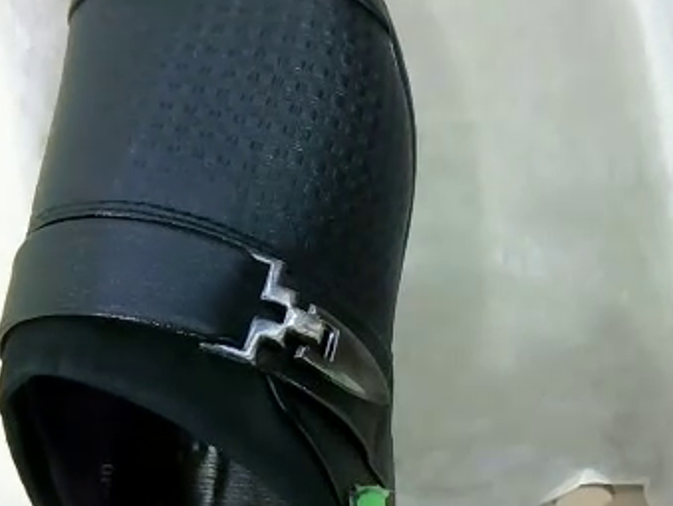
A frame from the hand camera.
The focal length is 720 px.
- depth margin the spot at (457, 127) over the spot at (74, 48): 6.7 in
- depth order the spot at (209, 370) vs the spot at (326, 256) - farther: the spot at (326, 256)
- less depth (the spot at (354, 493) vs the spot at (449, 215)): the spot at (354, 493)
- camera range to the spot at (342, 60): 5.9 in
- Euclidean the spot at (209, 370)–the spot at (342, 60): 2.9 in
